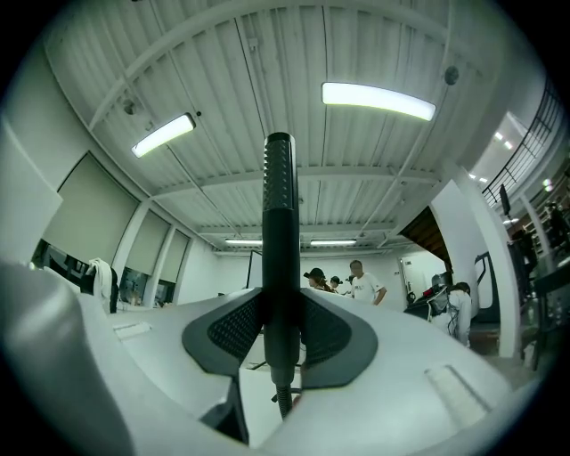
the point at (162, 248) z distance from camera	8.5ft
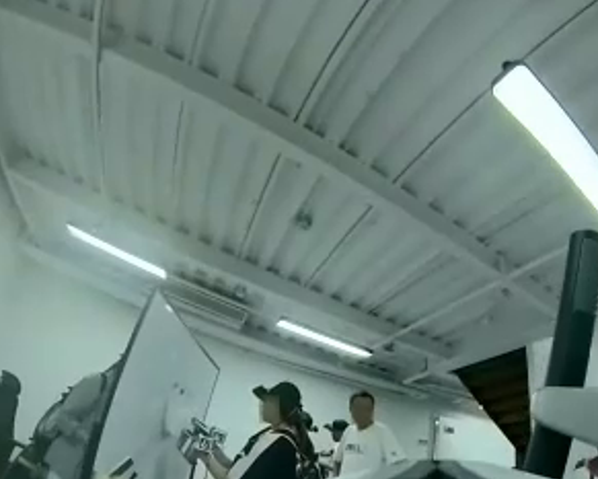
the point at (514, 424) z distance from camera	9.8ft
